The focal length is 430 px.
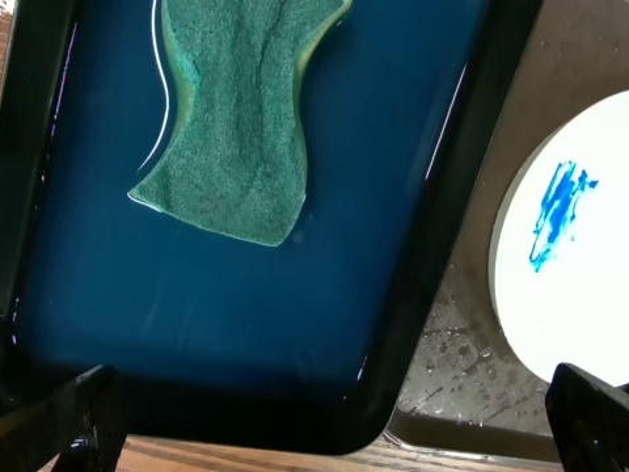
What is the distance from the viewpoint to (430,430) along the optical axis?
0.266 m

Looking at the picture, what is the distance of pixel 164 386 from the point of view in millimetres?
223

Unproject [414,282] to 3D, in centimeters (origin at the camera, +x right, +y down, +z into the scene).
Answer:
(5.3, 2.5, 22.3)

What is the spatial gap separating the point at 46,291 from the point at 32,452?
152 millimetres

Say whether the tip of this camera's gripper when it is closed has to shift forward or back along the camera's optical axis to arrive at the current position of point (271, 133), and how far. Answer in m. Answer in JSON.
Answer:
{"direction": "forward", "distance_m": 0.082}

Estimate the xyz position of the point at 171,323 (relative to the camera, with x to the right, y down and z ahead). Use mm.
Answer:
(-71, 44, 216)

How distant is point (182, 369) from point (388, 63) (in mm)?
186

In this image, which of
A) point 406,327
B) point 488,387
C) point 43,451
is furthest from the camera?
point 488,387

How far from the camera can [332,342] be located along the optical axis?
0.236 meters

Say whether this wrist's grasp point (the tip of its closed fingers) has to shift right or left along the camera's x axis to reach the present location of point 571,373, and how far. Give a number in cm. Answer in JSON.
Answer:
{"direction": "right", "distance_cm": 4.8}

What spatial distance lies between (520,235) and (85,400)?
0.762ft

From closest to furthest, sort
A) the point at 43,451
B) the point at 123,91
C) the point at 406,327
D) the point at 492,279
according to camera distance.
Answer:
the point at 43,451
the point at 123,91
the point at 406,327
the point at 492,279

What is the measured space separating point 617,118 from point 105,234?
11.11 inches

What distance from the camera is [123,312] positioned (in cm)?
21.1

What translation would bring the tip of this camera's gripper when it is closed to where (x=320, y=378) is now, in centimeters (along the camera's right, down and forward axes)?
(-0.1, 4.6, 14.5)

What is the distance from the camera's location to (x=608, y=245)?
259 millimetres

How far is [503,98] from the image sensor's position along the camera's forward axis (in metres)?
0.187

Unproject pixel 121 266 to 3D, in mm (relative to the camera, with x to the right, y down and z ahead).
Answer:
(-91, 15, 205)

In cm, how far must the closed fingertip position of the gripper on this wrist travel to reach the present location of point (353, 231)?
13.4

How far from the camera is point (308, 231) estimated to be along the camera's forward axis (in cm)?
21.9

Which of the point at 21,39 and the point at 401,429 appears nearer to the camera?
the point at 21,39

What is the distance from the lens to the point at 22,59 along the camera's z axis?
6.25 inches

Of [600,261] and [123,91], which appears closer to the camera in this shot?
[123,91]

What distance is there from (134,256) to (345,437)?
0.139 metres

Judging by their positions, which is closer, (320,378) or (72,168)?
(72,168)

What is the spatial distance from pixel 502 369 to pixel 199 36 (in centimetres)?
25.6

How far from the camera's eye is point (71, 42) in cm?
18.0
